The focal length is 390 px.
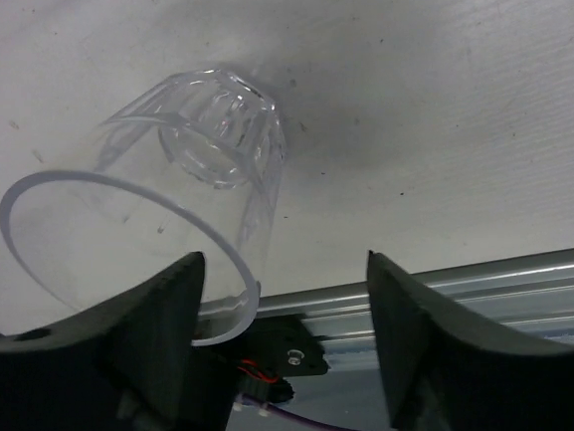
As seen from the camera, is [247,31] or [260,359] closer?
[247,31]

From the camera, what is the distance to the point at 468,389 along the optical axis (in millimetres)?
63

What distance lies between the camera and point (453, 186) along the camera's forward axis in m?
0.182

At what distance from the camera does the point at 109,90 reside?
18.6 centimetres

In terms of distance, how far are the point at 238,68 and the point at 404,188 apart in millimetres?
96

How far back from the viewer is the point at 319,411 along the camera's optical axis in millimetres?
390

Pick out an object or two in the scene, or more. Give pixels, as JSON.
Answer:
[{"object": "tumbler", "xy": [193, 187]}]

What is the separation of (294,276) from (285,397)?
0.172m

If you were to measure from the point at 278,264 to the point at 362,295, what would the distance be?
0.058 metres

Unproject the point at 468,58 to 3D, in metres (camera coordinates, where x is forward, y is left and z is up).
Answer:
(0.142, -0.068, 0.059)

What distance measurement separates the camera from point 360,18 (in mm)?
141

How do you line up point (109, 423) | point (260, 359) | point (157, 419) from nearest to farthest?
1. point (109, 423)
2. point (157, 419)
3. point (260, 359)

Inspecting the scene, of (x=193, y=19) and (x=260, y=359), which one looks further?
(x=260, y=359)

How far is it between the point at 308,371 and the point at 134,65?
247 mm

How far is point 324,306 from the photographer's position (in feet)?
0.866

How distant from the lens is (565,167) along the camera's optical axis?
0.535 ft

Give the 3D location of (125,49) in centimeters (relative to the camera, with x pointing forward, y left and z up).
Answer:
(17.0, 7.0, 7.2)

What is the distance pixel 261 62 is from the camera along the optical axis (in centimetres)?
16.1
